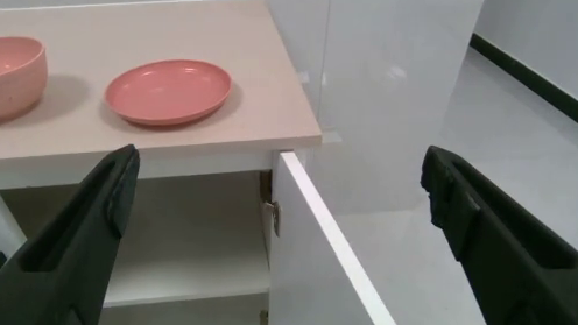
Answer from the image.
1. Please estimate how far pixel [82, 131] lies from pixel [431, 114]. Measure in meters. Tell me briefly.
From pixel [82, 131] to pixel [431, 114] it is 1.094 m.
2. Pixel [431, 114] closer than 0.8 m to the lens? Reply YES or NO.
NO
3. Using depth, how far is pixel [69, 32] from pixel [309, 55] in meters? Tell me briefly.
The estimated distance from pixel [309, 55] to pixel [69, 32] is 0.595 m.
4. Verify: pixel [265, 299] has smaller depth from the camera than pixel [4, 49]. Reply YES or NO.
NO
